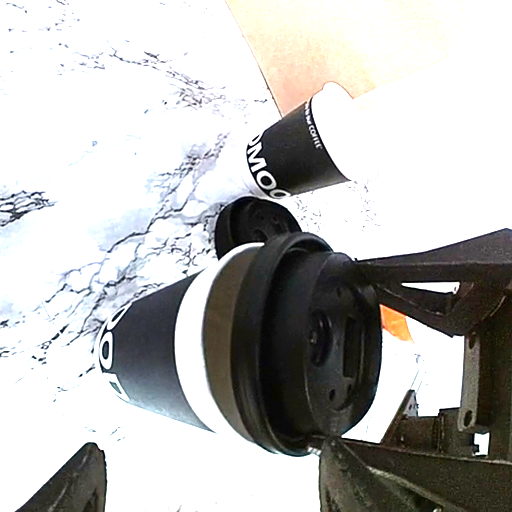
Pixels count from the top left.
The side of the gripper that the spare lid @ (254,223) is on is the right.
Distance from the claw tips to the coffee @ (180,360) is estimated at 4.1 cm.
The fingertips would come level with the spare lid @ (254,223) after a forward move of 21.7 cm.
